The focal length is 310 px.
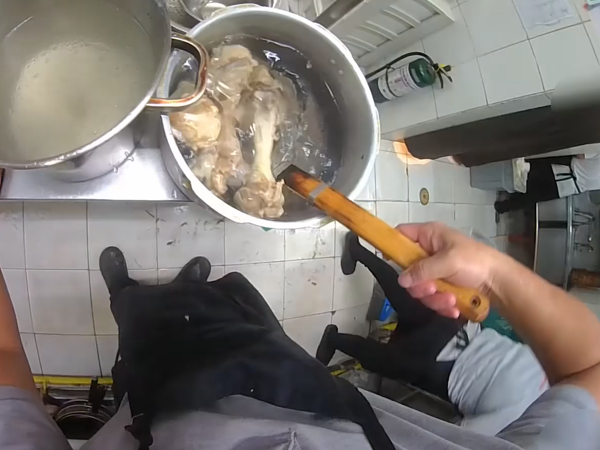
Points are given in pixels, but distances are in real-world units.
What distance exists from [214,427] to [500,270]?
32.0cm

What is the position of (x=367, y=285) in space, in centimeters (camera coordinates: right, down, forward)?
(41.3, 35.9, 182.9)

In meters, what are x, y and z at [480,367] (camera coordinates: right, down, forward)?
(0.605, 0.442, 0.800)

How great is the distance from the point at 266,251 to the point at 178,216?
453 millimetres

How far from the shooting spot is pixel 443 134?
2.06 meters

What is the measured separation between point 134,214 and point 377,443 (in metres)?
1.24

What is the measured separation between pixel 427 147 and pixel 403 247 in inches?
77.12

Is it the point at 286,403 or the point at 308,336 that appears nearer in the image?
the point at 286,403

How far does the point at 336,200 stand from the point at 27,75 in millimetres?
410

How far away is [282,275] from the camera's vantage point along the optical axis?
1.53 m

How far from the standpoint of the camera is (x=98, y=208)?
42.40 inches

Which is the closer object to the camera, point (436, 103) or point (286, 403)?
point (286, 403)

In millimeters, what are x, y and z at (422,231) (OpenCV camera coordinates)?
(141, 8, 335)

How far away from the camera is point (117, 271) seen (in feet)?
3.65

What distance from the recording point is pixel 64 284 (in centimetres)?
100.7

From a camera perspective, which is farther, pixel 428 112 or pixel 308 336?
pixel 308 336

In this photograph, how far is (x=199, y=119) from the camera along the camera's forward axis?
0.35 m

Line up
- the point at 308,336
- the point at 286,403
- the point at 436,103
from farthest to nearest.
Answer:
the point at 308,336 > the point at 436,103 > the point at 286,403

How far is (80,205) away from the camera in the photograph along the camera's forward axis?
3.424ft

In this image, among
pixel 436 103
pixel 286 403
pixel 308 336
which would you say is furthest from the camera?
pixel 308 336

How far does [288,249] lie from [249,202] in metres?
1.17

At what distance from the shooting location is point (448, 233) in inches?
12.04

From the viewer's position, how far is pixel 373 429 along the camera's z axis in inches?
9.01
